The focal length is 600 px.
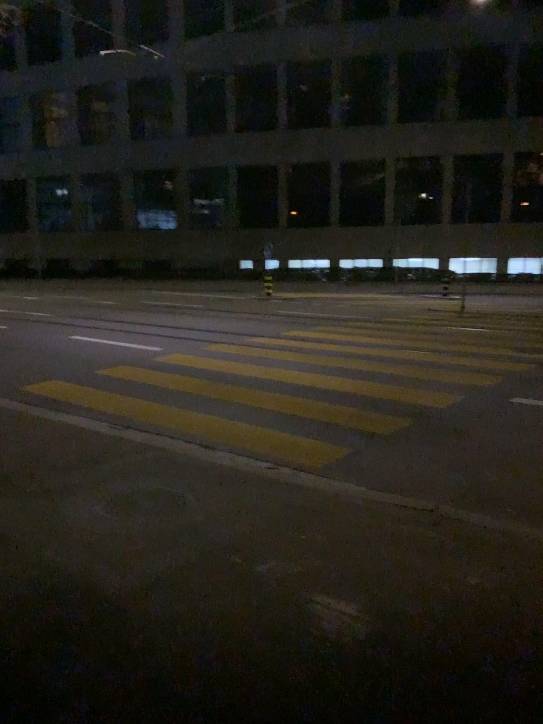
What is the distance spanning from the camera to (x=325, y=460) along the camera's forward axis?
15.7 feet

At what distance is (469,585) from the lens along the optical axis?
9.07 feet

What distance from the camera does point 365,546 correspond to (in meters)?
3.20

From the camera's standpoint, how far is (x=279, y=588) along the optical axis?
2799 mm

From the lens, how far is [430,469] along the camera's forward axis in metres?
4.47

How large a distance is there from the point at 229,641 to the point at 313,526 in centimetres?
117

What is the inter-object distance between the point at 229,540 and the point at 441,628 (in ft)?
4.16

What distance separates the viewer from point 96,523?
3.57m

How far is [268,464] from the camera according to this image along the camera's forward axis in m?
4.76

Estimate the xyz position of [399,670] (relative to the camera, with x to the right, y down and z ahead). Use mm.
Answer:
(468, 1152, 2199)

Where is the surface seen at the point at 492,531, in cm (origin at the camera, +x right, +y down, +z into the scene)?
(122, 98, 332)

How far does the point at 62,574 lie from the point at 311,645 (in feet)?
4.35

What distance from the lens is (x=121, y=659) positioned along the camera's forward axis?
7.56 ft

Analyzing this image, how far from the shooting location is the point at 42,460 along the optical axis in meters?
4.68

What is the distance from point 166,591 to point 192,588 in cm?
12

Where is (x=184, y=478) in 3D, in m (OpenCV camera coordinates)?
(-0.63, 0.90, 4.41)
